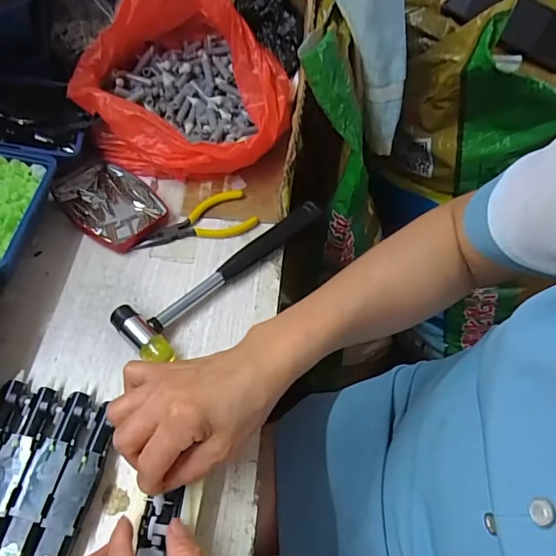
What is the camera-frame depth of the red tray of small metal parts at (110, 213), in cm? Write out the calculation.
Edges: (77, 169), (144, 239)
Real size across the line of sight: about 10.1 cm
Size in pixels = sqrt((144 - 77)^2 + (239 - 169)^2) = 97 px
Focal length: about 470 px
Depth = focal length * real size / size in pixels = 470 * 10.1 / 97 = 48.9 cm
